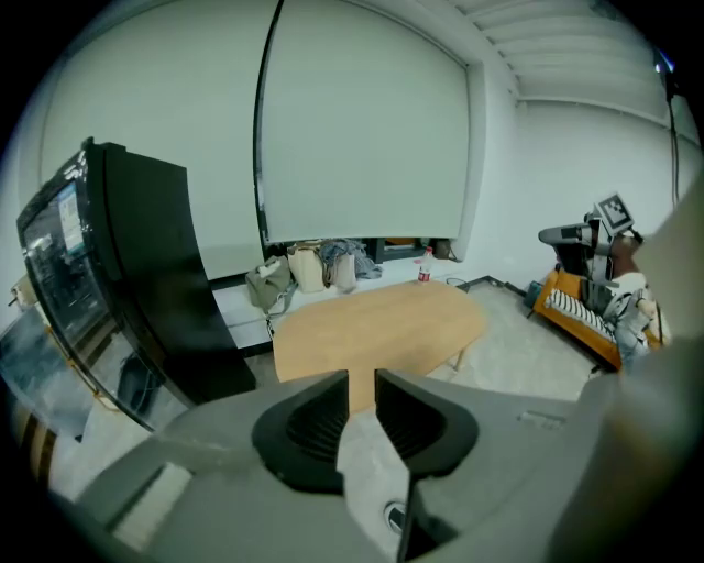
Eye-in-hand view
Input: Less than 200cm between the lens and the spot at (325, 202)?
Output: Yes.
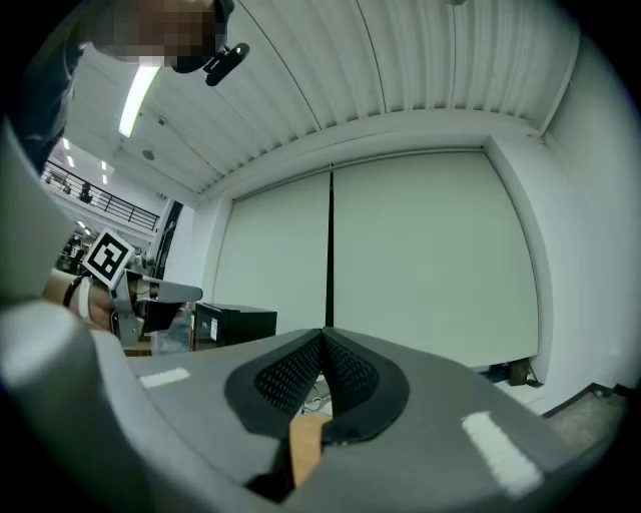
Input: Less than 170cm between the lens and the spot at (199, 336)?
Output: Yes.
